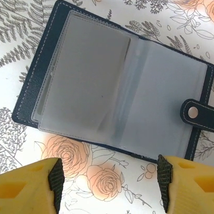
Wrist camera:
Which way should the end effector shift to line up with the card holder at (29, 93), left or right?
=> That's left.
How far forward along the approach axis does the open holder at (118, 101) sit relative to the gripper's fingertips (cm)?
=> About 8.0 centimetres along the axis.
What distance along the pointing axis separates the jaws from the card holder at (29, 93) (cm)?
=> It's 7.1 centimetres.
